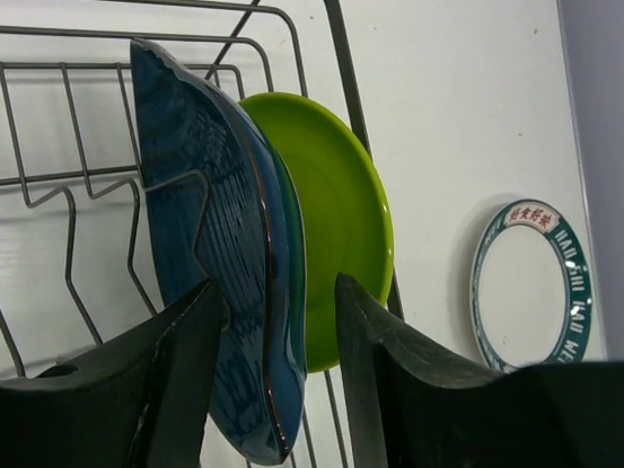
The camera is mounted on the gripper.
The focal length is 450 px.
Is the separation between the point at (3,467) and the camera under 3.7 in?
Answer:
Yes.
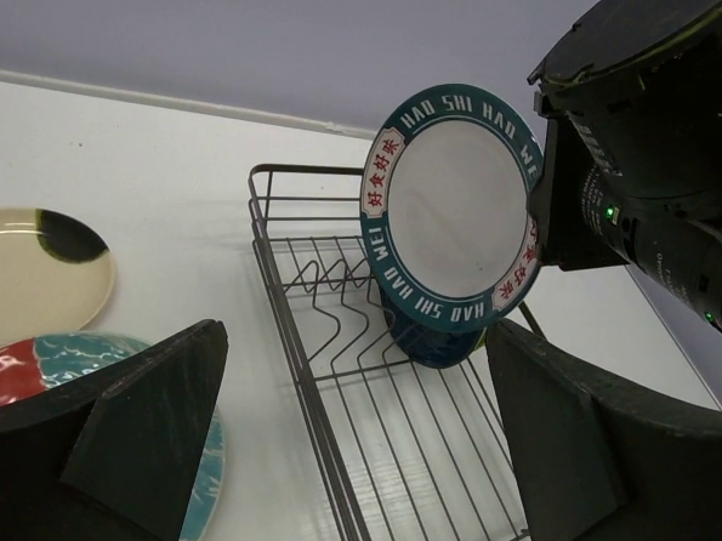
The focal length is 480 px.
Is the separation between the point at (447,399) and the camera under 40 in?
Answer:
Yes.
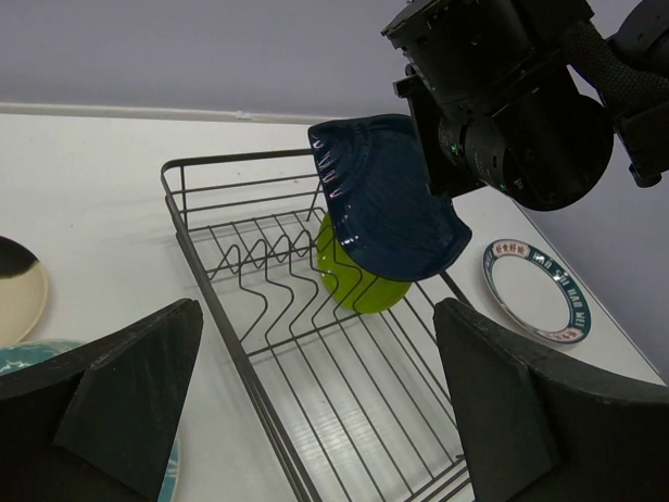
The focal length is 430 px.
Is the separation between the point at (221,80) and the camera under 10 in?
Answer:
No.
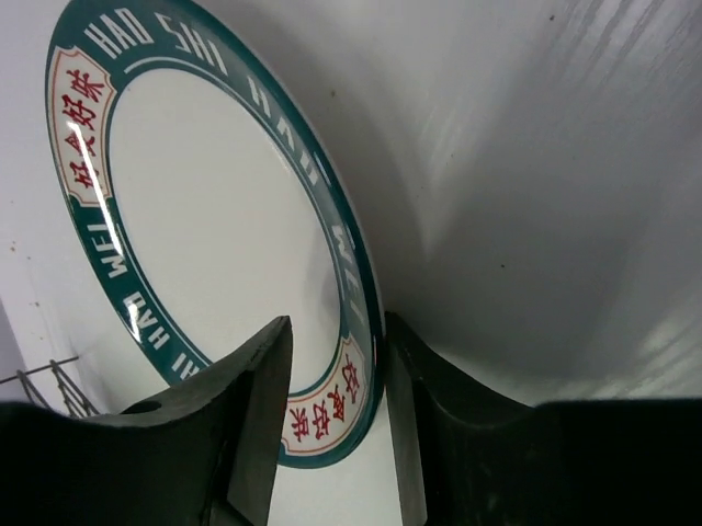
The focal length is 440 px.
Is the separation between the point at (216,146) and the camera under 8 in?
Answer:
Yes.
